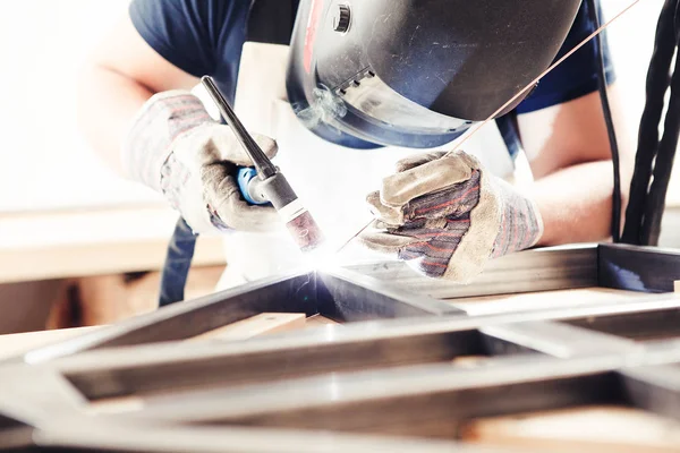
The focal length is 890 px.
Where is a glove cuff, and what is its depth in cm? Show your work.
Location: (159, 134)
Edge pixels: (128, 177), (189, 92)
Span in pixels = √((189 - 128)² + (177 - 92)²) = 105 px
Physical span ≈ 13.8 cm
Distance from the camera = focal length × physical span / span in pixels = 890 × 13.8 / 105 = 117.0 cm
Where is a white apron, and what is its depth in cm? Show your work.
Location: (317, 172)
Edge pixels: (281, 170), (512, 170)
Span in pixels = 512 - 281 = 231 px
Physical span ≈ 36.1 cm
Distance from the camera = focal length × physical span / span in pixels = 890 × 36.1 / 231 = 139.1 cm
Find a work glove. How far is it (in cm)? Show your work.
Location: (450, 215)
Edge pixels: (371, 208), (541, 224)
Span in pixels = √((541 - 371)² + (224 - 208)²) = 171 px
Physical span ≈ 19.1 cm
Distance from the camera = focal length × physical span / span in pixels = 890 × 19.1 / 171 = 99.4 cm
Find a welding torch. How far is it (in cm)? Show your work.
Location: (266, 180)
Edge pixels: (201, 78), (314, 248)
Span in pixels = √((314 - 201)² + (248 - 78)²) = 204 px
Physical span ≈ 22.1 cm
Distance from the camera = focal length × physical span / span in pixels = 890 × 22.1 / 204 = 96.4 cm
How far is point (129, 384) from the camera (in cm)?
65.0
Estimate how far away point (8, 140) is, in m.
1.863
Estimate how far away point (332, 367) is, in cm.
67.2
